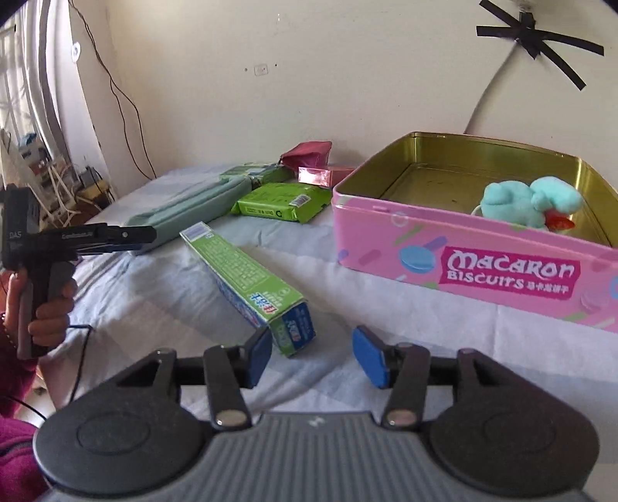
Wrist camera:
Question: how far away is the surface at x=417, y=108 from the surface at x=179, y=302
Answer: 46.6 centimeters

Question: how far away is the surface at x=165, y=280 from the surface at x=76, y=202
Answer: 74.5 centimeters

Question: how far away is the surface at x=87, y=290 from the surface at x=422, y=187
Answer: 51.3 centimeters

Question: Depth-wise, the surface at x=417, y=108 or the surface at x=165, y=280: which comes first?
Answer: The surface at x=165, y=280

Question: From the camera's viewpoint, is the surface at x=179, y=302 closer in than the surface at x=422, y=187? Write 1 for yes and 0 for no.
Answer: 1

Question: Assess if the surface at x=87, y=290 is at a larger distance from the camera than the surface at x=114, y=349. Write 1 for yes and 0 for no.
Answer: 1

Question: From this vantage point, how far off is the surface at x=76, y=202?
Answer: 67.7 centimeters

